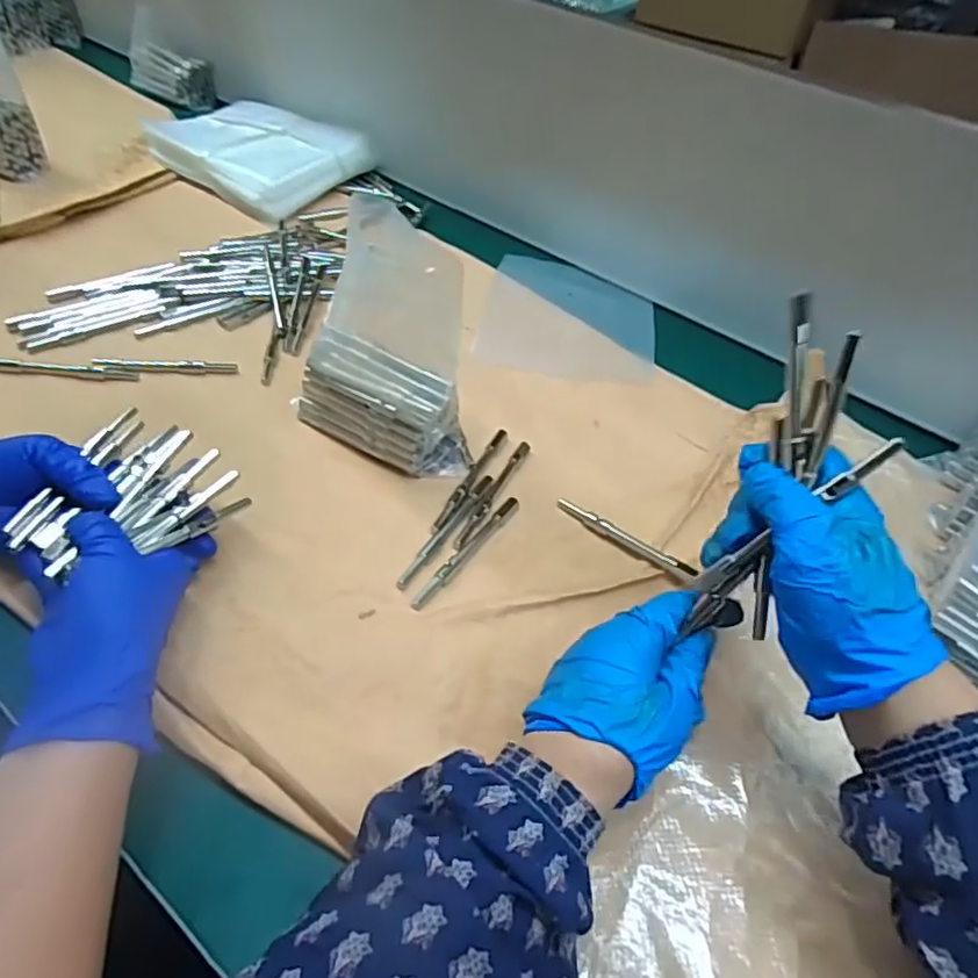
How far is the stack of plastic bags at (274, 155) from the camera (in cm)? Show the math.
Edges: (145, 124), (343, 183)
True size ≈ 24.6 cm
Size in the image = sqrt((343 - 145)^2 + (183 - 124)^2) = 207 px
Focal length ≈ 670 px
Distance from the camera = focal length * true size / size in the image = 670 * 24.6 / 207 = 79.6 cm
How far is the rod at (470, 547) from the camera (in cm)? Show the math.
Edges: (516, 499), (412, 608)
True size ≈ 10.3 cm
Size in the image = sqrt((516 - 412)^2 + (608 - 499)^2) = 151 px
Distance from the camera = focal length * true size / size in the image = 670 * 10.3 / 151 = 45.7 cm
